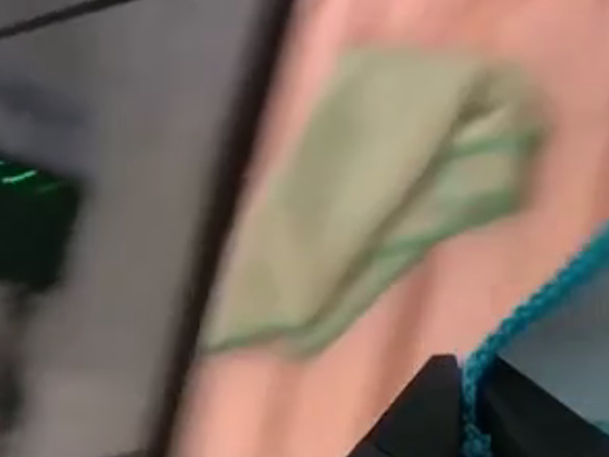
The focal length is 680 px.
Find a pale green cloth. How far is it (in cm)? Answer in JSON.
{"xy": [402, 173], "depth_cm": 42.4}
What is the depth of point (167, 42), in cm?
268.7
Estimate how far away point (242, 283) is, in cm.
48.7
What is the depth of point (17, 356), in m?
2.921
